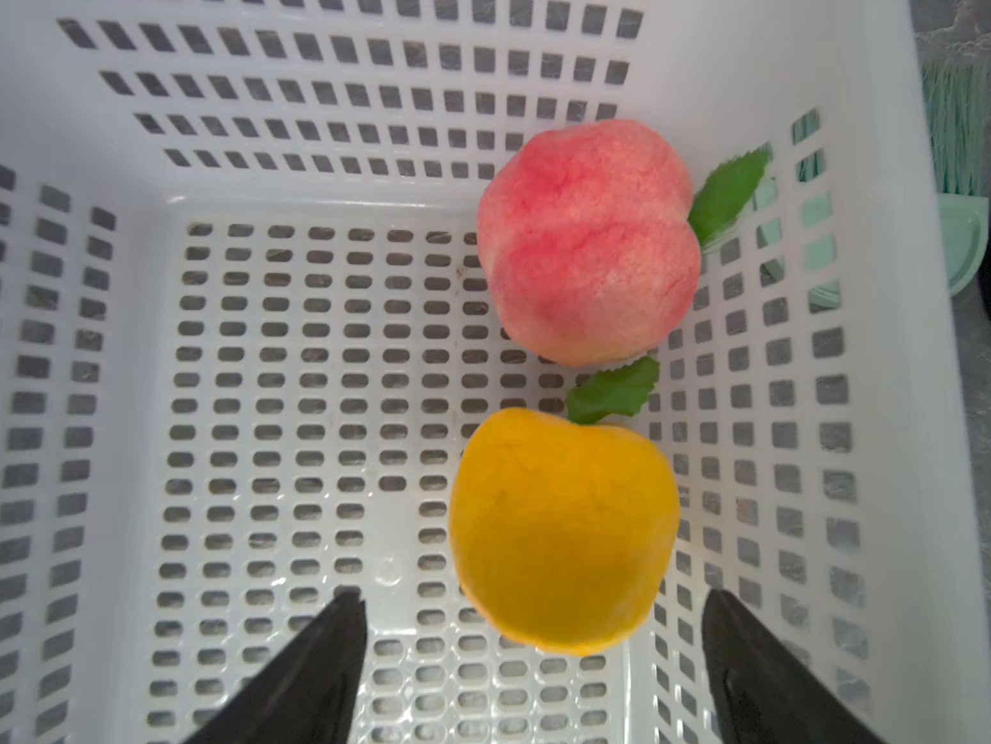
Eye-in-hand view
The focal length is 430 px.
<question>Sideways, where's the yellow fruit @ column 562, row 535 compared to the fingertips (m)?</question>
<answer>0.008 m to the right</answer>
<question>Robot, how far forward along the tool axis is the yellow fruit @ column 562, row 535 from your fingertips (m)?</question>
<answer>0.022 m</answer>
